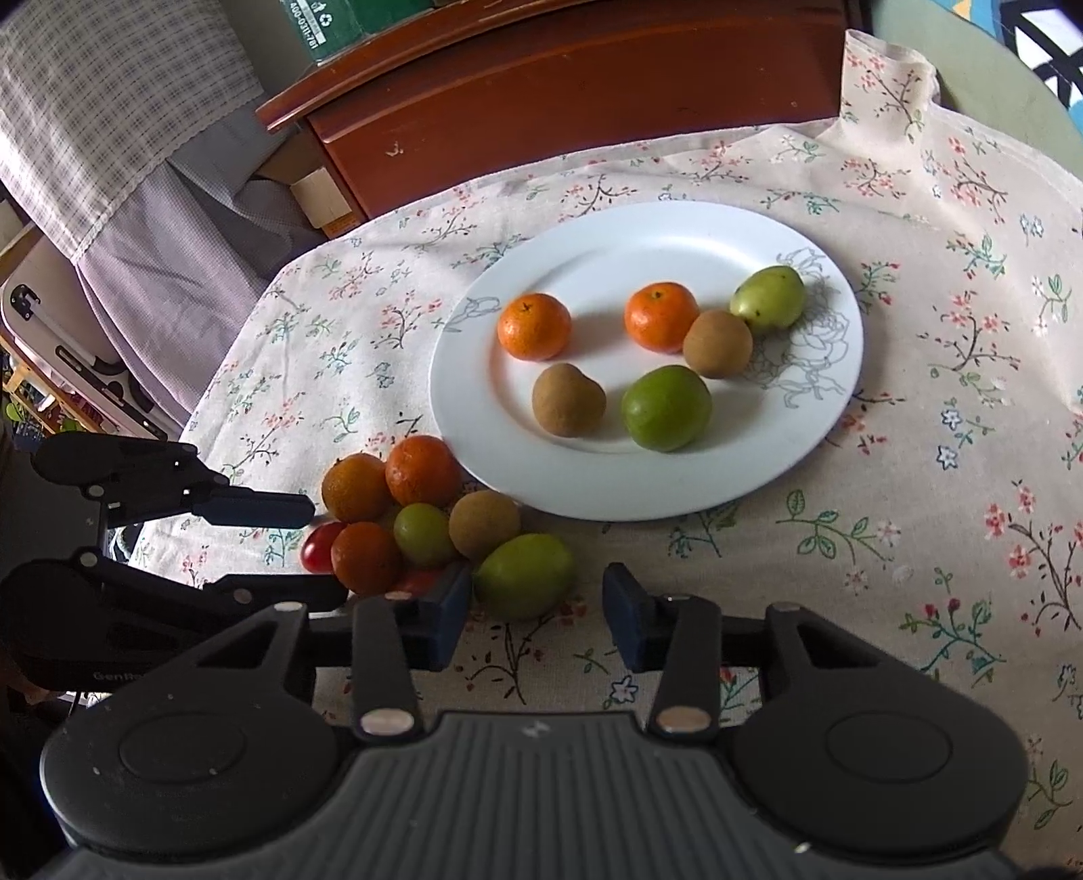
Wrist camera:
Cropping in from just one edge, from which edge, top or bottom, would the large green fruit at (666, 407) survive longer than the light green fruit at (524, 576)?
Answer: bottom
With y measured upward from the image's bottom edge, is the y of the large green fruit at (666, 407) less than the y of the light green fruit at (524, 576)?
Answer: no
